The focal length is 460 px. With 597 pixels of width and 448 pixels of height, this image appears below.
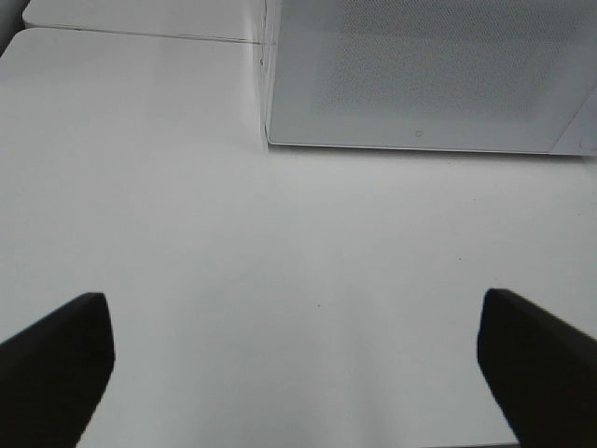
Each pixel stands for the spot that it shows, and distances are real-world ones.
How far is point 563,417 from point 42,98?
0.623 m

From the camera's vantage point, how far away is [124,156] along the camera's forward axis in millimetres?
512

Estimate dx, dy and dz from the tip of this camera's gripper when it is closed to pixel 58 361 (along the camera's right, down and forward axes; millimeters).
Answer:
(-49, 1, -26)

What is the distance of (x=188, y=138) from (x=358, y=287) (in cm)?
26.7

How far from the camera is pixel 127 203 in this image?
0.466 metres

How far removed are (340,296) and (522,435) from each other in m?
0.316

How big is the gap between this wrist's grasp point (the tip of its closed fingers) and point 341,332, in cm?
28.4

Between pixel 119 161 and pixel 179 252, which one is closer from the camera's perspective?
pixel 179 252

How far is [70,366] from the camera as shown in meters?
0.100

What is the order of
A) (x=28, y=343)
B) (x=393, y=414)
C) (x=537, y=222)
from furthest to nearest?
1. (x=537, y=222)
2. (x=393, y=414)
3. (x=28, y=343)

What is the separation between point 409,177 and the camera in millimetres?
527

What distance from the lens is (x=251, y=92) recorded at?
24.13 inches

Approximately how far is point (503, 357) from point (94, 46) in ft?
2.257

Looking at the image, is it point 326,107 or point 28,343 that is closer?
point 28,343

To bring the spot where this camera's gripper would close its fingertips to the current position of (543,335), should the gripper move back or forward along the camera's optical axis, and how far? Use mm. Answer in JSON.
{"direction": "back", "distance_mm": 26}

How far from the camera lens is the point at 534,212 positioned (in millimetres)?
508

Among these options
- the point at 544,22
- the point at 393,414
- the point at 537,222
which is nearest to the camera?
the point at 393,414

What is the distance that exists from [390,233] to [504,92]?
0.193 metres

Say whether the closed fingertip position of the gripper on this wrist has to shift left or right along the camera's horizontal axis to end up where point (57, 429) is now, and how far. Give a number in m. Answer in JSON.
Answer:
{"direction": "left", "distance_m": 0.049}

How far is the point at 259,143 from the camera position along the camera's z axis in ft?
1.796

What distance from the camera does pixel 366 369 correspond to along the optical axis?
14.64 inches

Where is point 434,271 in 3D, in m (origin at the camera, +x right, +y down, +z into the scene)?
(0.132, 0.065, 0.442)

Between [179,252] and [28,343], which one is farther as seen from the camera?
[179,252]

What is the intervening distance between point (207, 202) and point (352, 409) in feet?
0.796

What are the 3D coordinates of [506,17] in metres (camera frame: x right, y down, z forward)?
(0.192, -0.170, 0.424)

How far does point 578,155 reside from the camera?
56.1cm

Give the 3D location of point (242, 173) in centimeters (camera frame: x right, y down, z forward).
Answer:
(-6.0, -3.4, 51.0)
